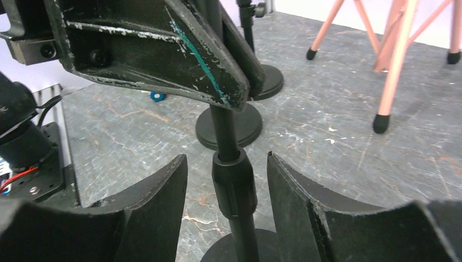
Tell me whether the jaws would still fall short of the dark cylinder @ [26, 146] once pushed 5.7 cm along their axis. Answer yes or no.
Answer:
yes
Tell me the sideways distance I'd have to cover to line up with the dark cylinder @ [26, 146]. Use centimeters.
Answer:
30.7 cm left
